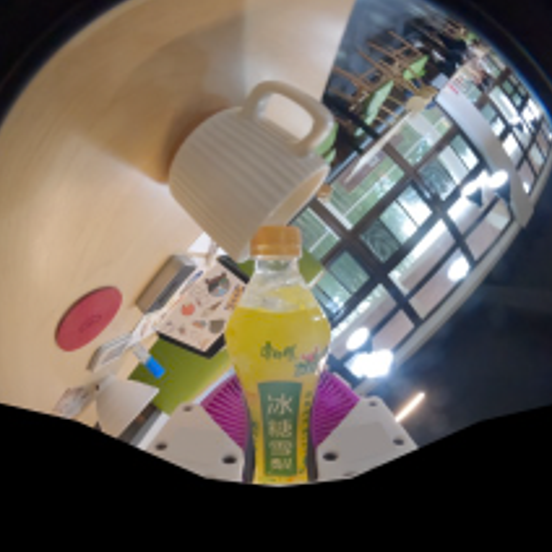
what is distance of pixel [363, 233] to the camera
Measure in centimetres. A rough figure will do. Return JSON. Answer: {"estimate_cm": 281}
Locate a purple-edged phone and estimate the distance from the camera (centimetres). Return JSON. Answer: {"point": null, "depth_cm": null}
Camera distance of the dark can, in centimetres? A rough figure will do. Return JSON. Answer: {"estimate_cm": null}
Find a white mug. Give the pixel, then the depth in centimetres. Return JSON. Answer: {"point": [243, 157], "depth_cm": 12}
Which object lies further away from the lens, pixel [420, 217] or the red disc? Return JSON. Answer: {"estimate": "pixel [420, 217]"}
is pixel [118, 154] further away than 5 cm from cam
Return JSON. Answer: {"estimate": true}
